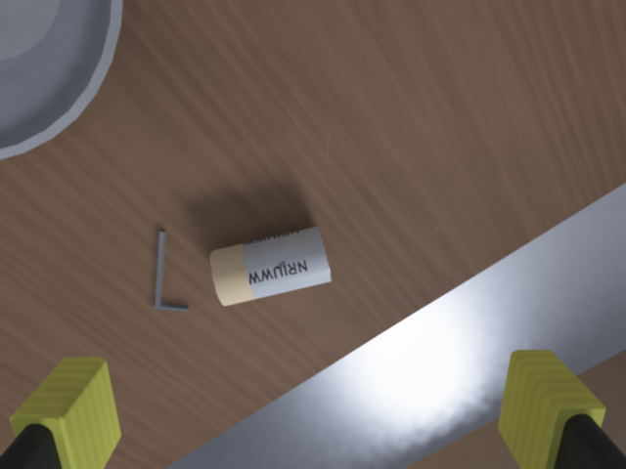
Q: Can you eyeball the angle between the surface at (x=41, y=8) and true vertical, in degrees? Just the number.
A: 90
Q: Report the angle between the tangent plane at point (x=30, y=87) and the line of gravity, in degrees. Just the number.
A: 48
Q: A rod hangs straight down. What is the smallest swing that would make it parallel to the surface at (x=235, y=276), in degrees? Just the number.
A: 62
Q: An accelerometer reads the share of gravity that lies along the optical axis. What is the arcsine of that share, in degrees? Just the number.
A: 62
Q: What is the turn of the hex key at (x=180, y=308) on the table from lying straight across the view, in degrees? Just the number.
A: 78
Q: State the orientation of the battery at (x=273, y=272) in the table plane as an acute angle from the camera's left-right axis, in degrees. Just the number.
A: 11
